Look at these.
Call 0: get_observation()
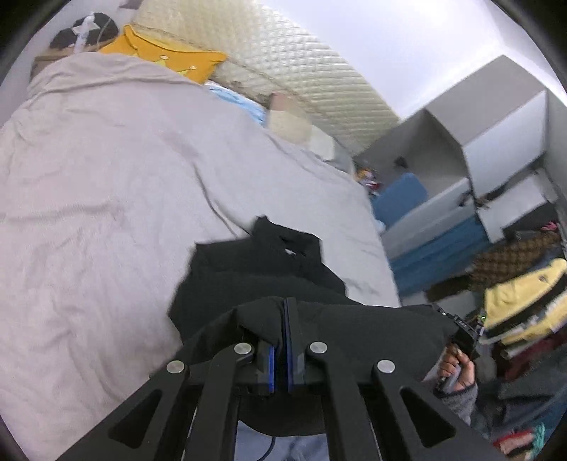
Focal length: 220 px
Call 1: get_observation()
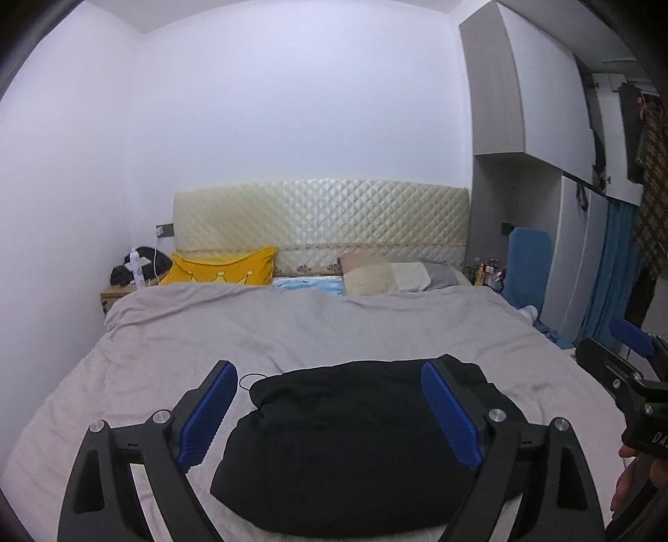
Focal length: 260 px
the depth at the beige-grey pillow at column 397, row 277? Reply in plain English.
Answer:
About 1.128 metres.
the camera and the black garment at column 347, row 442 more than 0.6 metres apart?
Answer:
nope
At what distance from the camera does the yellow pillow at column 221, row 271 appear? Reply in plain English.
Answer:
It's roughly 1.173 metres from the lens.
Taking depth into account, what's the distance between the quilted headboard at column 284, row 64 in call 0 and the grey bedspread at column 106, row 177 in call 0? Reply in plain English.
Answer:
Estimated: 1.000 metres.
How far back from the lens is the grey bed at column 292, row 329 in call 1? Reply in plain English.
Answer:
Somewhere near 0.809 metres.
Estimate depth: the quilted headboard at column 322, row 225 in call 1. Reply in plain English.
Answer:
The depth is 1.298 metres.
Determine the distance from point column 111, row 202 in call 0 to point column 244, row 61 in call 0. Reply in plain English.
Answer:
My estimate is 0.966 metres.
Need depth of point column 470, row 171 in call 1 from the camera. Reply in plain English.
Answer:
It's about 1.229 metres away.
